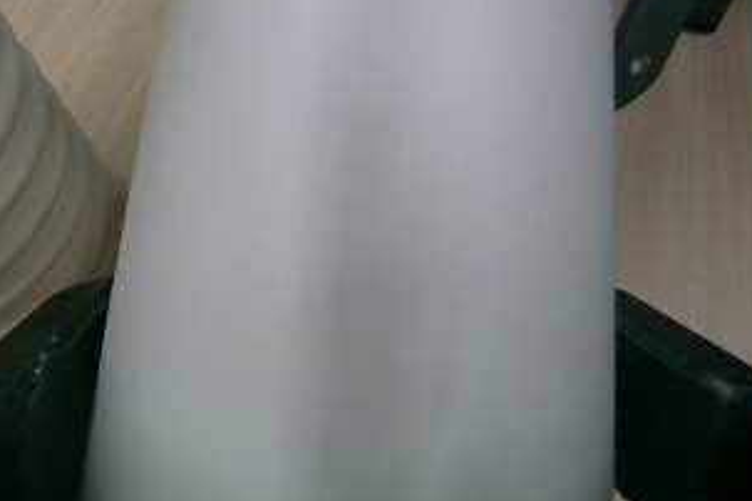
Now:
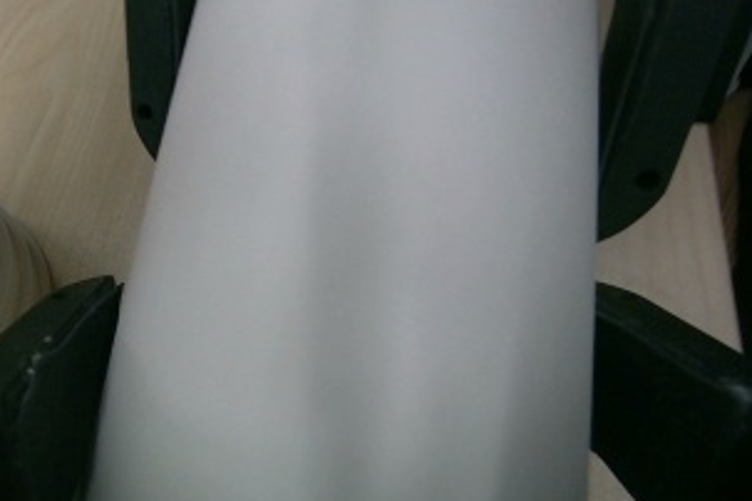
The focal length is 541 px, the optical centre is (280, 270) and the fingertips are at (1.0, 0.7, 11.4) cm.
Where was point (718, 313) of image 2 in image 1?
out of view
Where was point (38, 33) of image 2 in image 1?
[135, 3]
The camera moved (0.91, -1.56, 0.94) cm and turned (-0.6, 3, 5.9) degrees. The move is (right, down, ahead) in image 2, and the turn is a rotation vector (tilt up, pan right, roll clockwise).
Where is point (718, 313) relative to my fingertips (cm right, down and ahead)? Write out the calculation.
In image 1: out of view, so can't triangulate
Estimated depth ≈ 15.7 cm
Right of the camera ≈ 12.9 cm
Down from the camera ≈ 1.3 cm
Offset = (right, down, depth) - fingertips = (12.9, 1.3, 15.7) - (1.0, 0.7, 11.4) = (11.9, 0.6, 4.3) cm
Between the fingers? no
